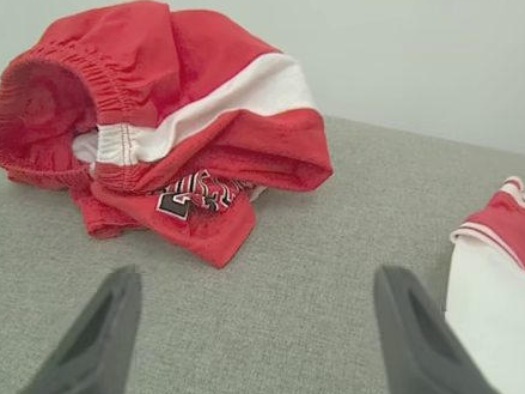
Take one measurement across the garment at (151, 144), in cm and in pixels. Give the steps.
Actual size ≈ 13.4 cm
Endpoints: (90, 233), (235, 24)
Apparent size = √((235 - 90)² + (233 - 24)²) = 254 px
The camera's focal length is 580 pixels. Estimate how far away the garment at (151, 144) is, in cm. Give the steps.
Distance from the camera = focal length × actual size / apparent size = 580 × 13.4 / 254 = 30.6 cm
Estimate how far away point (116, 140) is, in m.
0.28
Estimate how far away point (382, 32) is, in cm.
61.4
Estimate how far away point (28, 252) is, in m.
0.30
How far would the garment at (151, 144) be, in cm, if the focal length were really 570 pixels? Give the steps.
Distance from the camera = focal length × actual size / apparent size = 570 × 13.4 / 254 = 30.1 cm
